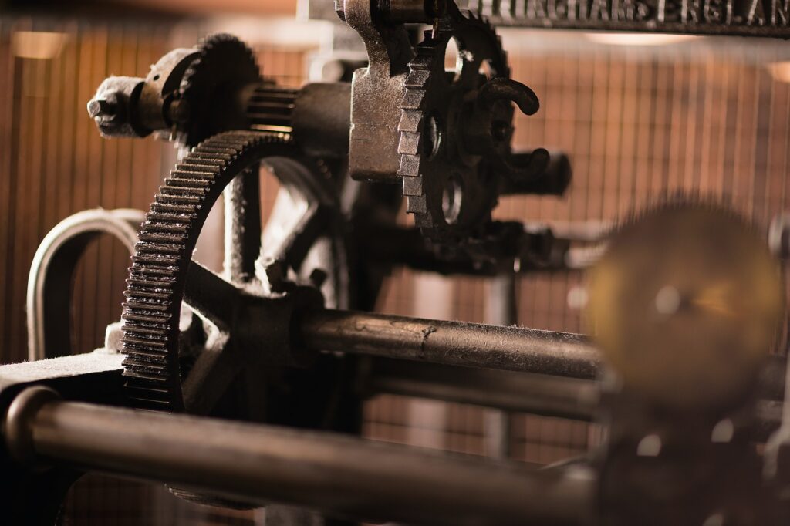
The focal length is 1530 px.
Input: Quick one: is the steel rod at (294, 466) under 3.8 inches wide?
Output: Yep.
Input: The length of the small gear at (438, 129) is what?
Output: ~7.3 inches.
